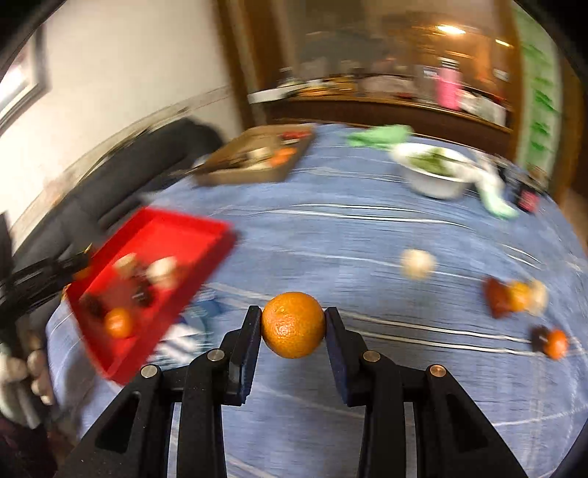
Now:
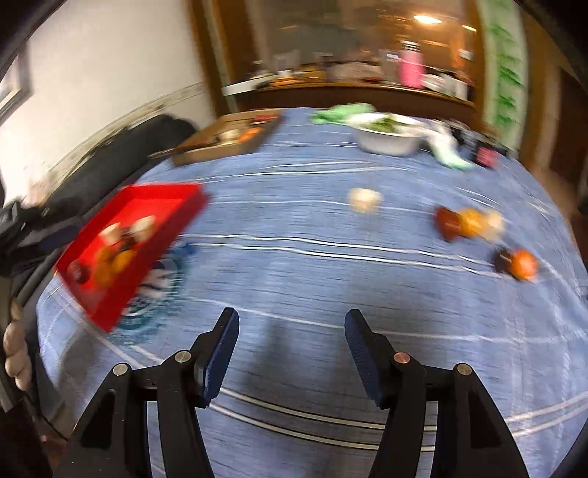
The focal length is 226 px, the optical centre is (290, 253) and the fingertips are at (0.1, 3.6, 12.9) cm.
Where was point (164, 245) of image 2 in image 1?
[187, 295]
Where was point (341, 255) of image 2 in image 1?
[390, 337]
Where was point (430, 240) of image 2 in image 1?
[478, 317]
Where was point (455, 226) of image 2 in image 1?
[505, 305]
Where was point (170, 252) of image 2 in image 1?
[194, 304]
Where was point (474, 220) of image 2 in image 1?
[521, 296]
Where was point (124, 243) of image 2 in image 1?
[142, 286]
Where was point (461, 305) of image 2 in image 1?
[497, 391]
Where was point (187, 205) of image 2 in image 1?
[214, 246]
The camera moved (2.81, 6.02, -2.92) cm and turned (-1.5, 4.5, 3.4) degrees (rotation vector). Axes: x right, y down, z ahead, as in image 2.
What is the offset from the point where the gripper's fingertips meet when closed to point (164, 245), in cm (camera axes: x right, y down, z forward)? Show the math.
In image 1: (187, 295)
Lens distortion: too large to triangulate
Depth ≈ 25.1 cm
Right of the camera ≈ -15.8 cm
Down from the camera ≈ -1.0 cm
Offset = (right, down, depth) − fingertips = (-15.8, -1.0, 25.1) − (0.1, 3.6, 12.9) = (-15.9, -4.6, 12.2) cm
Between the fingers? no
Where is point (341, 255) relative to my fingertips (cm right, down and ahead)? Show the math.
In image 1: (390, 337)
Lens distortion: too large to triangulate
Depth ≈ 20.7 cm
Right of the camera = (x − centre x) × depth ÷ focal length = (341 − 290) × 20.7 ÷ 226 = 4.7 cm
Down from the camera = (y − centre y) × depth ÷ focal length = (255 − 253) × 20.7 ÷ 226 = 0.2 cm
Offset = (right, down, depth) − fingertips = (4.7, 0.2, 20.7) − (0.1, 3.6, 12.9) = (4.6, -3.4, 7.8) cm
Between the fingers? no
